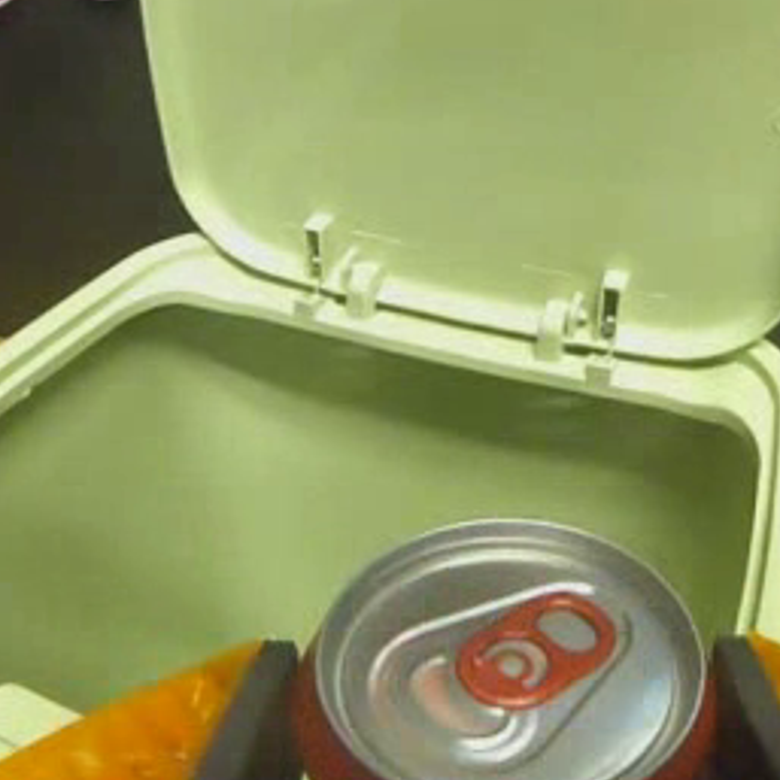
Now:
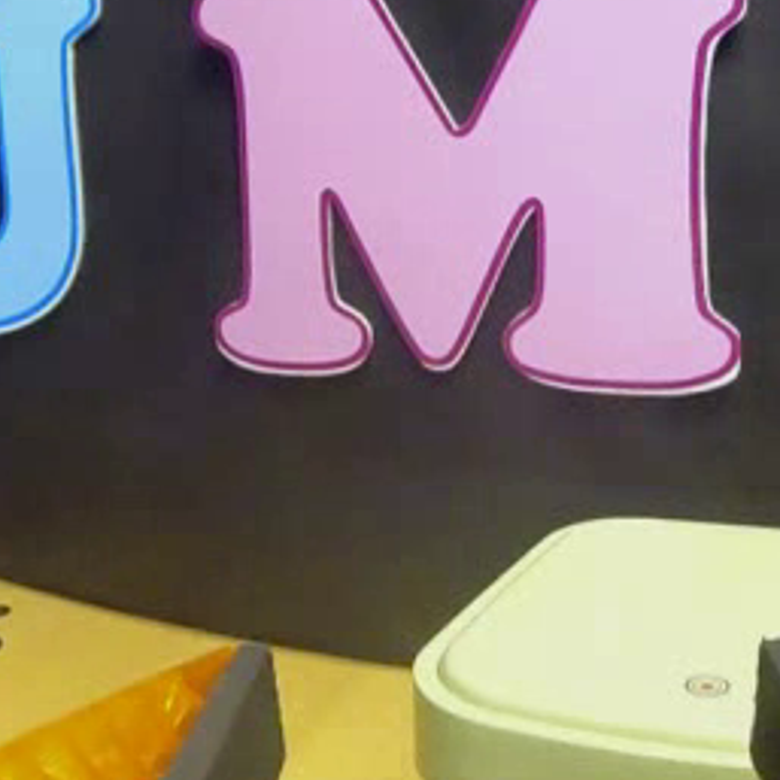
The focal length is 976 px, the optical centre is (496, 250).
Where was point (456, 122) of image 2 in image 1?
out of view
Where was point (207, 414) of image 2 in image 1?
out of view
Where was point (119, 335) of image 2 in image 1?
out of view
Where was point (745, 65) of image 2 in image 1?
out of view
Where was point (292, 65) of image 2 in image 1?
out of view
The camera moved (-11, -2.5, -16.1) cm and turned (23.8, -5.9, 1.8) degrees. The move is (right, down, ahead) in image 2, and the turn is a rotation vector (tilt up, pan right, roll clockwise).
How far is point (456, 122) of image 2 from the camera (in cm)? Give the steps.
In image 1: out of view, so can't triangulate
Estimated depth: about 59.5 cm
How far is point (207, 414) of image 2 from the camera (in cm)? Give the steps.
In image 1: out of view, so can't triangulate
Estimated depth: about 69.7 cm
